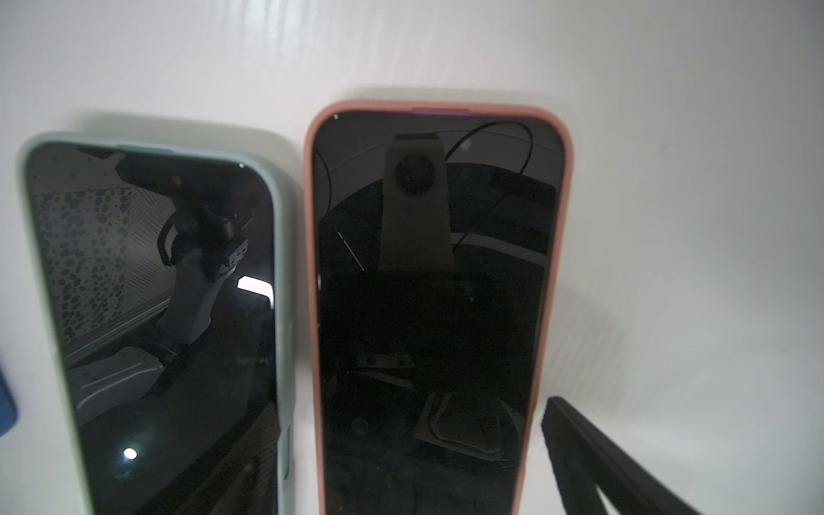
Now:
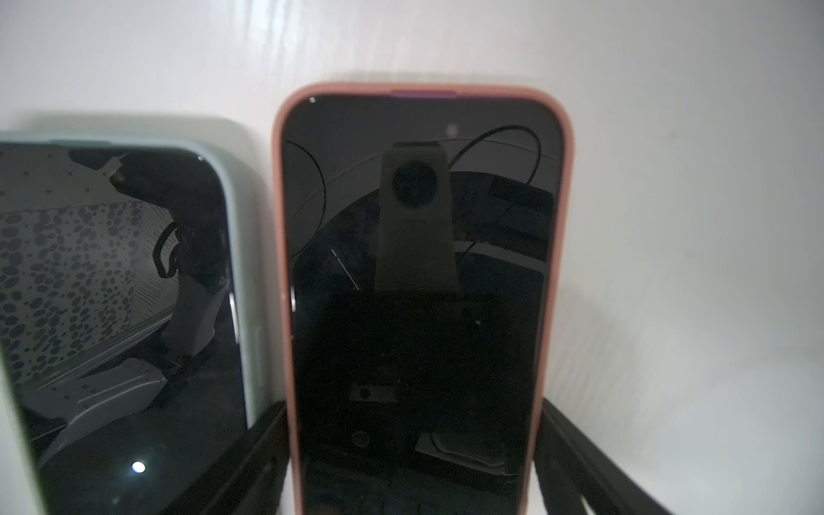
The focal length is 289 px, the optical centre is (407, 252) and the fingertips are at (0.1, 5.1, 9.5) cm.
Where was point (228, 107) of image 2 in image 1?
[257, 116]
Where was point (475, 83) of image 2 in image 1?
[486, 102]
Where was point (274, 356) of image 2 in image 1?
[297, 343]
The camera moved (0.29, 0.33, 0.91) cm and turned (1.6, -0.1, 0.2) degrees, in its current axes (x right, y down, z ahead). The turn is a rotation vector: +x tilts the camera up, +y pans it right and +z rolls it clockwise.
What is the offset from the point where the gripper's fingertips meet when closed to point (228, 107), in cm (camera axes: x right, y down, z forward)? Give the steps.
In image 1: (257, 116)
Lens distortion: small
Corrected for the turn = (257, 116) rotated by (-1.6, 0.1, -0.2) degrees = (259, 126)
Parallax in x = 259 - 228 = 31 px
Pixels from centre = 259 - 407 = -148 px
Depth = (focal length * move right - pixels from centre * move ahead) / parallax = (289 * 0.29 - (-148) * 0.91) / 31 = (83.81 - (-134.68)) / 31 = 218.49 / 31 = 7.0 cm
Right of the camera ~ -4.4 cm
Down from the camera ~ -3.3 cm
Offset = (right, down, depth) - fingertips = (-4.4, -3.3, 7.0) - (0.1, 5.1, 9.5) = (-4.5, -8.4, -2.5) cm
Between the fingers? no
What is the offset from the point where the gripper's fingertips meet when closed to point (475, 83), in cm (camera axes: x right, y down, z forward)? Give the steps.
In image 1: (486, 102)
Lens distortion: small
Corrected for the turn = (486, 102) rotated by (-1.6, 0.1, -0.2) degrees = (485, 112)
Parallax in y = 112 - 83 = 29 px
Pixels from centre = 112 - 252 = -140 px
Depth = (focal length * move down - pixels from centre * move ahead) / parallax = (289 * 0.33 - (-140) * 0.91) / 29 = (95.37 - (-127.4)) / 29 = 222.77 / 29 = 7.7 cm
Right of the camera ~ 1.8 cm
Down from the camera ~ -4.2 cm
Offset = (right, down, depth) - fingertips = (1.8, -4.2, 7.7) - (0.1, 5.1, 9.5) = (1.7, -9.3, -1.8) cm
Between the fingers? no
